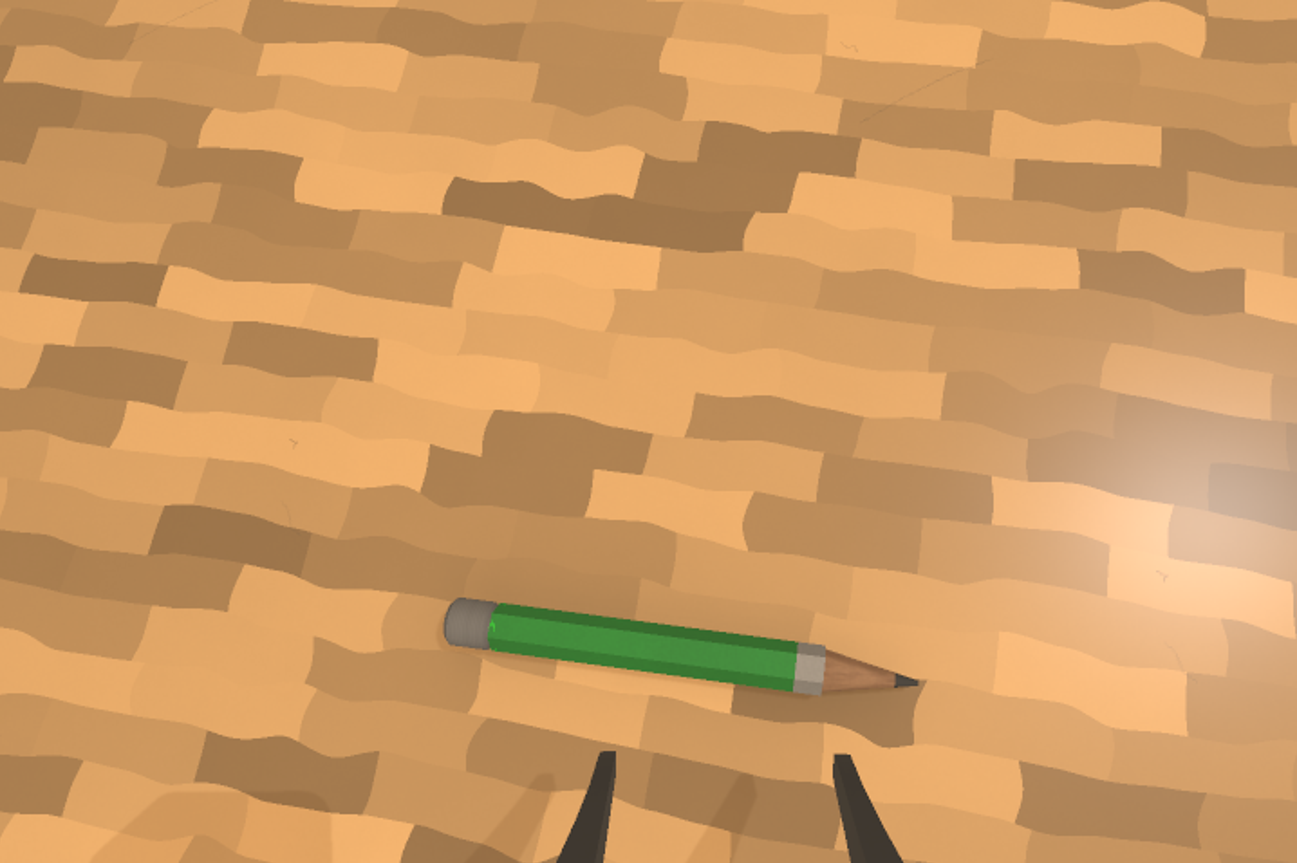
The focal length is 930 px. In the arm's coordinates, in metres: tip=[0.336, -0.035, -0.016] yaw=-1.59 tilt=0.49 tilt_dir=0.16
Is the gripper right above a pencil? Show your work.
Pencil: pixel (662, 649)
Going straight down, the gripper lands at: (735, 748)
Gap right in the picture ≈ -0.014 m
Gap up in the picture ≈ 0.019 m
Picture right, in the arm's axes = (cos(yaw), sin(yaw)) = (cos(-1.59), sin(-1.59)) = (-0.019, -1.000)
Picture up, in the arm's axes = (-sin(yaw), cos(yaw)) = (1.000, -0.019)
Move = gap right · picture right + gap up · picture up = -0.014 · (-0.019, -1.000) + 0.019 · (1.000, -0.019) = (0.019, 0.014) m
Target = tip + move = (0.336, -0.035) + (0.019, 0.014) = (0.355, -0.021) m
Length of the move = √(0.019² + 0.014²) = 0.024 m
Lined up (within 0.02 m)? 0.024 ≥ 0.02, so no
